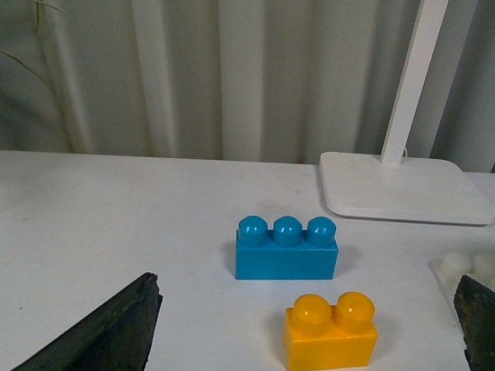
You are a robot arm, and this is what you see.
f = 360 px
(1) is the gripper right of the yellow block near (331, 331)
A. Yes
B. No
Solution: B.
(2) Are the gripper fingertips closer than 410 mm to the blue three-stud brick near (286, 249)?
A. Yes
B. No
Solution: A.
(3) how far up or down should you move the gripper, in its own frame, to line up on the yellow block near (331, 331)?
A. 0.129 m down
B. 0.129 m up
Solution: A.
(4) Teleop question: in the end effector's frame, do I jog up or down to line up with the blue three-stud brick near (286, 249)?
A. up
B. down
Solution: B.
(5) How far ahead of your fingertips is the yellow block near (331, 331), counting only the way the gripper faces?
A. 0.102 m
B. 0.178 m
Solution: A.
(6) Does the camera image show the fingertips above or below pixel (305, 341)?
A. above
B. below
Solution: A.
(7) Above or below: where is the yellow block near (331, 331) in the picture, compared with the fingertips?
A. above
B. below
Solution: B.
